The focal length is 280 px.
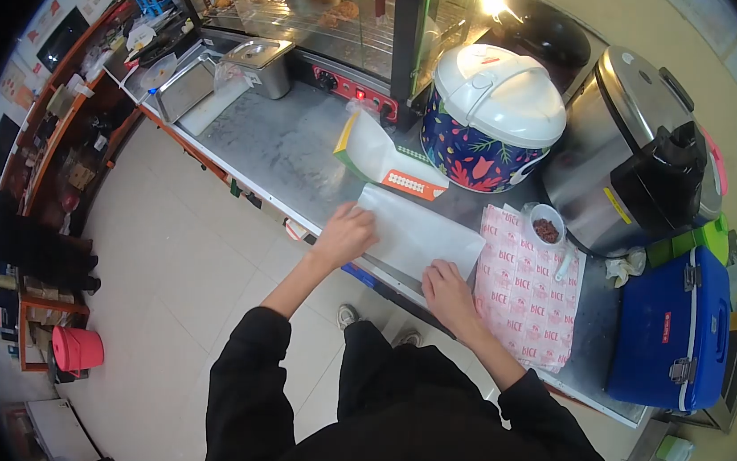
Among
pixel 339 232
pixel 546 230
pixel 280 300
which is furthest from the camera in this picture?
pixel 546 230

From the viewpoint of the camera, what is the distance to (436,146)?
1.641ft

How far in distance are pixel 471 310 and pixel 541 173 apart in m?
0.35

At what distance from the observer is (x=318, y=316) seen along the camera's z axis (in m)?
1.24

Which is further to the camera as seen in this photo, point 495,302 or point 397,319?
point 397,319

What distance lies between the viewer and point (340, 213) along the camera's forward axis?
0.45m

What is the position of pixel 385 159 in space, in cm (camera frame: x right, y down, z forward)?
(3.5, -14.7, 55.4)

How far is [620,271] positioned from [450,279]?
1.567 ft

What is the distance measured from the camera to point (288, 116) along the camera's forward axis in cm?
62.7

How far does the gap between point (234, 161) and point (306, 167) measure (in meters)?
0.18

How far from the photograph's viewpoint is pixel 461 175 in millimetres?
494

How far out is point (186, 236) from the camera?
165.5 centimetres

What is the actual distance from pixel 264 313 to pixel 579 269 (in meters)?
0.64

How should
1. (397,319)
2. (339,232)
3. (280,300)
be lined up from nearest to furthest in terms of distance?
(280,300), (339,232), (397,319)

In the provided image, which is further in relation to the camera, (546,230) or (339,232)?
(546,230)

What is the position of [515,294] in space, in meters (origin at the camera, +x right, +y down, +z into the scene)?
(0.280, 0.121, 0.460)

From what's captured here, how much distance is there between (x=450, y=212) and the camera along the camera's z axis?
0.54 metres

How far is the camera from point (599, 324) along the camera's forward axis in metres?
0.43

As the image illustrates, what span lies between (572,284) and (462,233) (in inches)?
11.74

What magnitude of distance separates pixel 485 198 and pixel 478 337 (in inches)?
12.41

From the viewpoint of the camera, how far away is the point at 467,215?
0.54 metres

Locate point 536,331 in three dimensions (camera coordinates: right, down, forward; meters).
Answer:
(0.321, 0.191, 0.429)
